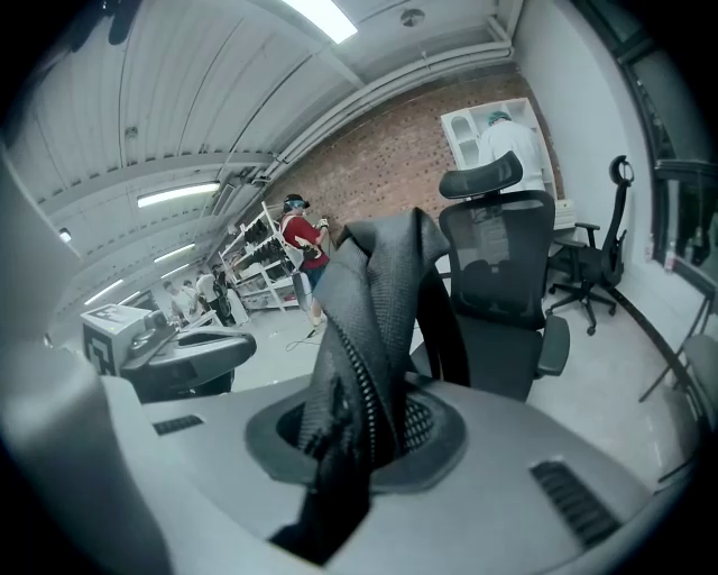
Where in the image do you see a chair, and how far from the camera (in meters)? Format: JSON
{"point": [499, 303], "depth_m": 0.6}

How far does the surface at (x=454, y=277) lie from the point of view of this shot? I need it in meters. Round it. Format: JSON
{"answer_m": 0.8}

